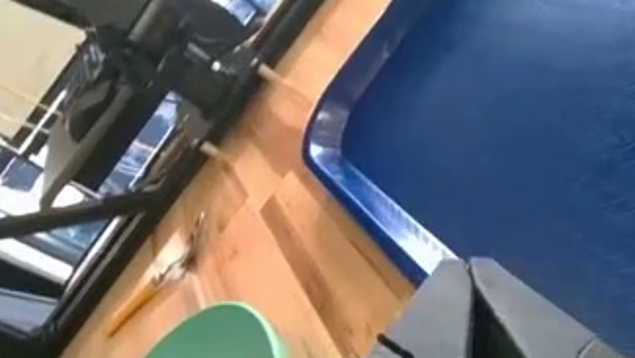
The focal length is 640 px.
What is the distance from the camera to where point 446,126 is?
384 millimetres

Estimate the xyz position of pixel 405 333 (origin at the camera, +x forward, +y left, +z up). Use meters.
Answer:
(0.075, -0.011, -0.018)

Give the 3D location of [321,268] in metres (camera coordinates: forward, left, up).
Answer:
(0.417, -0.004, -0.058)

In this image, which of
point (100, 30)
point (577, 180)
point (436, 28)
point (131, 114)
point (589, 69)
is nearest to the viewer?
point (577, 180)

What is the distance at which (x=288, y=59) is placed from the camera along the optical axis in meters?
0.71

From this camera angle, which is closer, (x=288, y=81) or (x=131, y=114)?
(x=288, y=81)

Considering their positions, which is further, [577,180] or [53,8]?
[53,8]

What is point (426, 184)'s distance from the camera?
36.8cm

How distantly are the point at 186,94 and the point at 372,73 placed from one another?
0.30m

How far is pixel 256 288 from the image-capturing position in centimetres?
47.3

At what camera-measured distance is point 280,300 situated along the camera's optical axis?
1.434 ft

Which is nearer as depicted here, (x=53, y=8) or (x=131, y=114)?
(x=53, y=8)

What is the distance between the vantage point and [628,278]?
0.745ft

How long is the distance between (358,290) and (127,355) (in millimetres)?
322

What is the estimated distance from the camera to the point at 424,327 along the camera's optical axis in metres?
0.08

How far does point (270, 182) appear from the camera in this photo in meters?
0.56

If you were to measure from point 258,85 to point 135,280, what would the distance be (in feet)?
0.83

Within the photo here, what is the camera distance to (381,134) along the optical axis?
443mm

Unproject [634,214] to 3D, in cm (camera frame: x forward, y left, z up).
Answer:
(24.0, -12.7, -1.4)

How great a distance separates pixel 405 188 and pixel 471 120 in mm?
58

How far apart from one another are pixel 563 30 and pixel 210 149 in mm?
468

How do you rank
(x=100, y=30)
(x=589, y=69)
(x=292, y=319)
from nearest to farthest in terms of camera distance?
(x=589, y=69) < (x=292, y=319) < (x=100, y=30)

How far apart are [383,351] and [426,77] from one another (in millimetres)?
382
